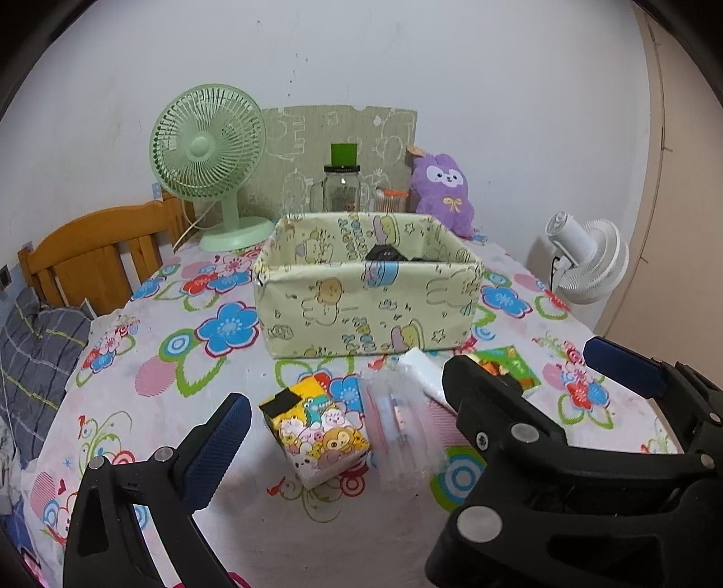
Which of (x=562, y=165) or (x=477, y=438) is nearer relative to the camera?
(x=477, y=438)

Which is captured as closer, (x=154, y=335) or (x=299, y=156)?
(x=154, y=335)

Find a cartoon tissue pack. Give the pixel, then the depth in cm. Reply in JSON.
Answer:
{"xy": [316, 434], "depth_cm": 17.3}

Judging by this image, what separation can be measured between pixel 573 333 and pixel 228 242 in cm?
60.4

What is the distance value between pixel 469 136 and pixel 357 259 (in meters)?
0.526

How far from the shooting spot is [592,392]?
22.0 cm

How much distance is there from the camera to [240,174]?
39.6cm

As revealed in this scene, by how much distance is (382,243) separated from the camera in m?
0.348

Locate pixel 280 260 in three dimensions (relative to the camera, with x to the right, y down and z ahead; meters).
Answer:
(-0.086, -0.057, 0.271)

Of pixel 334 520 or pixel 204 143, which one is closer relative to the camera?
pixel 334 520

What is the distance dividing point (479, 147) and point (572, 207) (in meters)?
0.442

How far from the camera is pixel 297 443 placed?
16.7 cm

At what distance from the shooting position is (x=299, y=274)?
0.201 metres

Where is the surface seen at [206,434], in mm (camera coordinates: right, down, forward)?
(-52, 39, 75)

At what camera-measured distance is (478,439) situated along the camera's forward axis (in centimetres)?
6.2

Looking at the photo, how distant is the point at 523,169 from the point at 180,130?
2.756 feet

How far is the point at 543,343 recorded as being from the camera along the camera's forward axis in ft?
0.941

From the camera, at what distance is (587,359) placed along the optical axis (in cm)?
12.3
